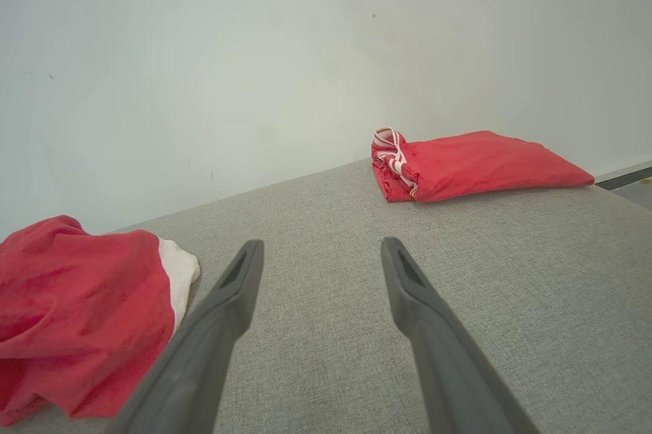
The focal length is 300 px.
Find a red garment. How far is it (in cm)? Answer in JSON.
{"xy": [63, 318], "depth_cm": 17.1}
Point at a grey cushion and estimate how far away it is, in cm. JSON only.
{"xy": [575, 281], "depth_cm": 19.8}
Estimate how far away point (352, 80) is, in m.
0.562
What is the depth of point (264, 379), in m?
0.188
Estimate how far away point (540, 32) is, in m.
0.563
